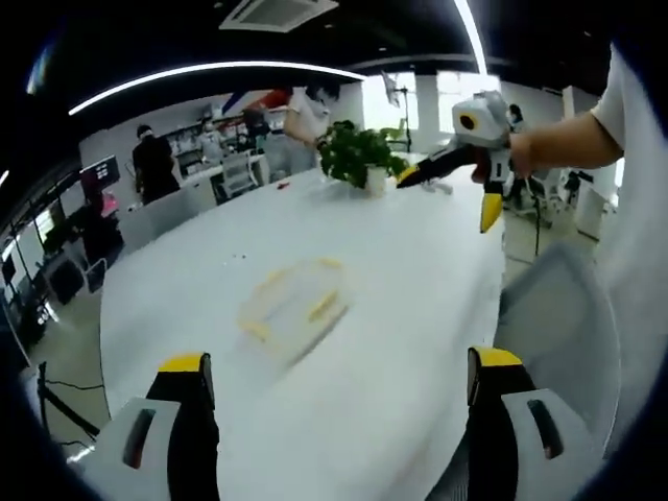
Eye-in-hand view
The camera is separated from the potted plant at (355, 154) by 0.753 meters.
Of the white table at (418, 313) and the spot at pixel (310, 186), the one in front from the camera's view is the white table at (418, 313).
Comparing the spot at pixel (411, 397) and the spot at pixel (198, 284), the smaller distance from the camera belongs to the spot at pixel (411, 397).
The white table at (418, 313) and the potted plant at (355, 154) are 0.611 meters apart.
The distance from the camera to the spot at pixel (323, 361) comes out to 0.297 meters.
